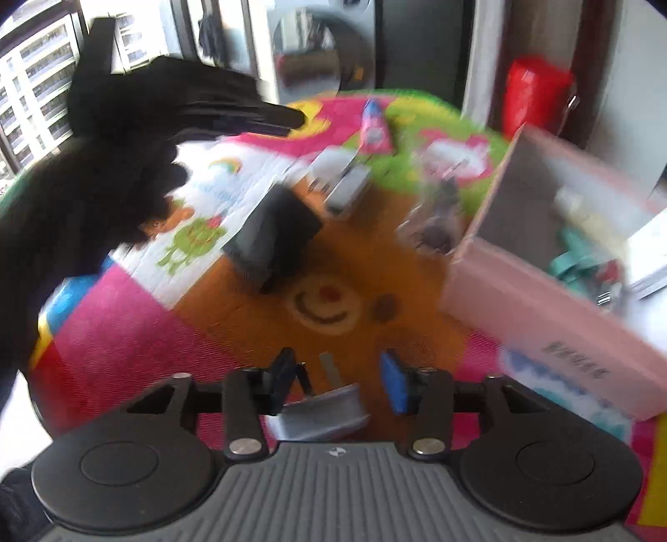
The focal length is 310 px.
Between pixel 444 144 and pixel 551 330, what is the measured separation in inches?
10.63

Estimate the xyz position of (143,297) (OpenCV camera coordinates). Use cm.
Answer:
(-16.0, 1.3, 21.9)

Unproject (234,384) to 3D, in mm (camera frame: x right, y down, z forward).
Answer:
(-31, 31, 86)

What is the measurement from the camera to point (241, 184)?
29.9 centimetres

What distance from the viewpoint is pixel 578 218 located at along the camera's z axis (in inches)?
9.14

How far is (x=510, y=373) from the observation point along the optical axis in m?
0.177

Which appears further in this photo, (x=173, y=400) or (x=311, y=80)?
(x=311, y=80)

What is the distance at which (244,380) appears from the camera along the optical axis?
0.089 meters

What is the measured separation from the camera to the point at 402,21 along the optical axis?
0.842m

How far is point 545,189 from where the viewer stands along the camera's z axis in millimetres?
263

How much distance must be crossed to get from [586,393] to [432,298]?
0.467 feet

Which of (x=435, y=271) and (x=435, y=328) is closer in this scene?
(x=435, y=328)

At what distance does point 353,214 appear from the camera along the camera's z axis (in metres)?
0.266

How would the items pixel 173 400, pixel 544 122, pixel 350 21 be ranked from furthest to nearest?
pixel 350 21 > pixel 544 122 > pixel 173 400

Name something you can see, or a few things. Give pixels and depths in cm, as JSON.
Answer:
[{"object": "silver block", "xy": [348, 188], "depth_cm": 23.3}, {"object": "black box", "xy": [273, 229], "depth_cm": 21.1}, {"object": "white plug adapter", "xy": [319, 413], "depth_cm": 12.3}, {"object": "pink box", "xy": [555, 300], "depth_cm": 14.2}, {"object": "white charger", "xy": [329, 165], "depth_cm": 27.9}]

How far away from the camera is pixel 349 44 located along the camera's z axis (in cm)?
97.6

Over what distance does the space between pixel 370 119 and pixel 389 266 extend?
0.749 feet

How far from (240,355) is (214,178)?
20.8 centimetres
